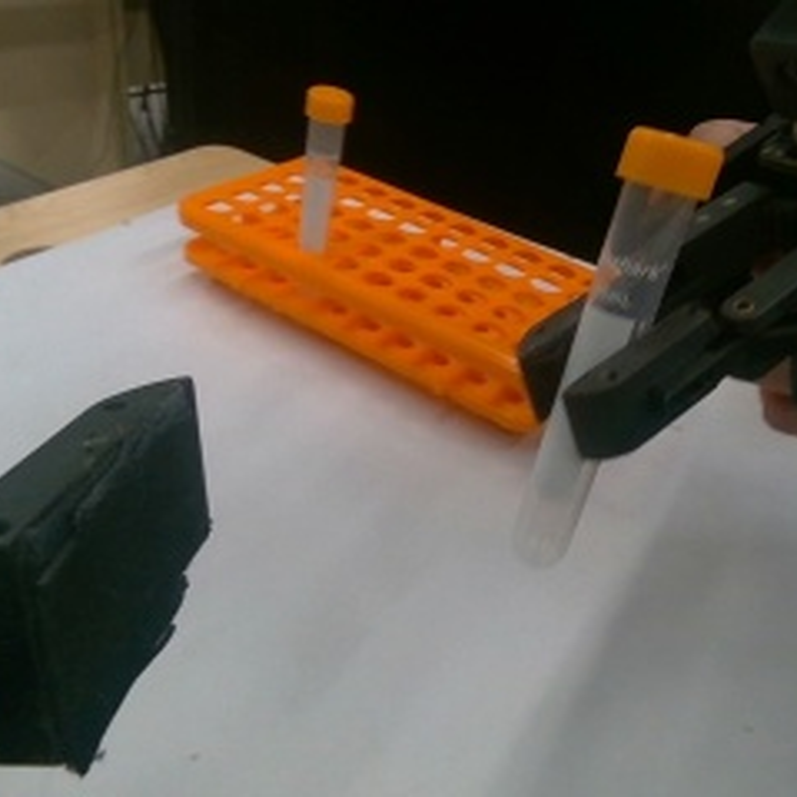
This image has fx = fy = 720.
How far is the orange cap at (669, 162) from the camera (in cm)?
14.6
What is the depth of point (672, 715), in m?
0.258
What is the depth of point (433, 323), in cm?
35.1
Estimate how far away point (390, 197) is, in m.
0.459
